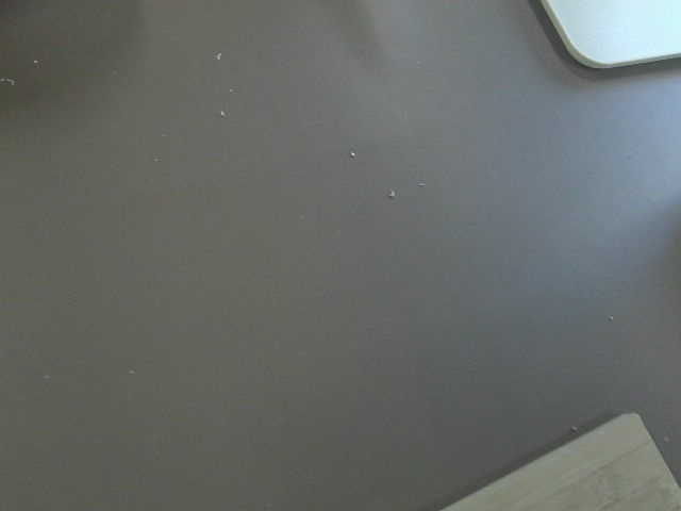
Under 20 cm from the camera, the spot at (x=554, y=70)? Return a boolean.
false
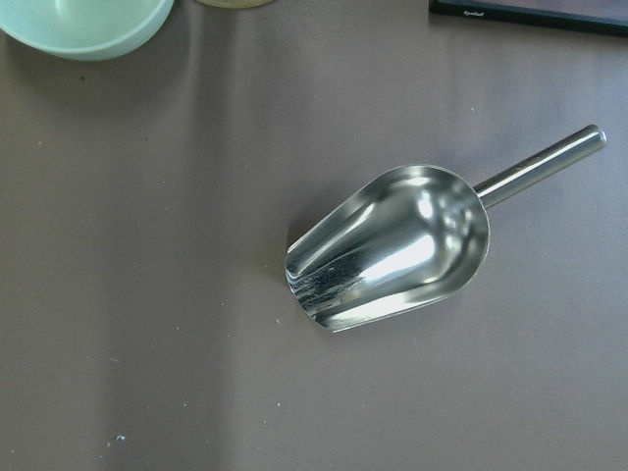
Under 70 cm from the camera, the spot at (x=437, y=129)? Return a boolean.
true
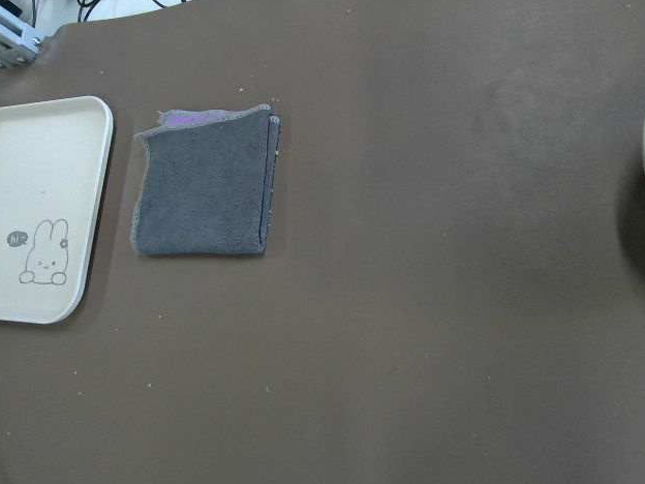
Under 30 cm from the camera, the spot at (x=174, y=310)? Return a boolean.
false
